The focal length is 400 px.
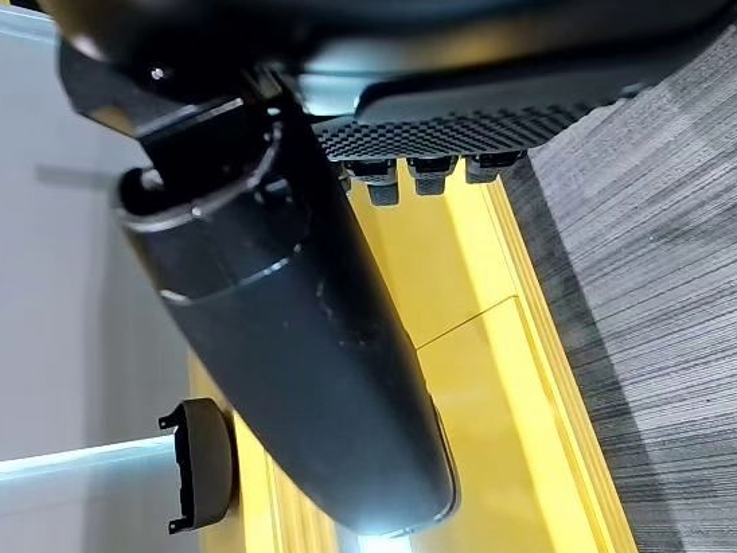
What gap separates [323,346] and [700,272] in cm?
67.5

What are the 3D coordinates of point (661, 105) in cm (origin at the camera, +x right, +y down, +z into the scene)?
(43.9, -25.5, 59.8)

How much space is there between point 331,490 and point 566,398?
557mm

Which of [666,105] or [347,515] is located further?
[666,105]

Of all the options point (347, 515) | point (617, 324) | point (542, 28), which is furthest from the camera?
point (617, 324)

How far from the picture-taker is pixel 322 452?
0.227ft

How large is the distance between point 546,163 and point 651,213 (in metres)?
0.220

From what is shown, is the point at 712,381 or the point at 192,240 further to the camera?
the point at 712,381

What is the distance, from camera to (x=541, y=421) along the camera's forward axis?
54.4 centimetres

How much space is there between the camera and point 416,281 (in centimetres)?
78.7

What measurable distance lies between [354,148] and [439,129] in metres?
0.019

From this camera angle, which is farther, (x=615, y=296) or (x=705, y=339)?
(x=615, y=296)

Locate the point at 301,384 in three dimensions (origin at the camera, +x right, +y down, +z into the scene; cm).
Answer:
(-1.0, 1.7, 6.3)

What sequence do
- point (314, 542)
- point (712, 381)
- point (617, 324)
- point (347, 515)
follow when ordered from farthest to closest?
point (617, 324), point (712, 381), point (314, 542), point (347, 515)

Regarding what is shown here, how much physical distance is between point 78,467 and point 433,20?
0.999 meters

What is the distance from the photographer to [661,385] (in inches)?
22.72

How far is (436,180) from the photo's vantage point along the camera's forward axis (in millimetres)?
151

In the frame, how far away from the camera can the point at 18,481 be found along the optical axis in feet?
2.369

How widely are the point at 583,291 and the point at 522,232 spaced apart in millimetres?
175

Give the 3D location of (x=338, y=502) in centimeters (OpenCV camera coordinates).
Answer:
(-0.6, 4.3, 7.5)

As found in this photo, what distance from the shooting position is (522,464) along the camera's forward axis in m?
0.562

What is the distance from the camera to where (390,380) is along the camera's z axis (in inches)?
2.62

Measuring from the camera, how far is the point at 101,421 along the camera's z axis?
0.837 m
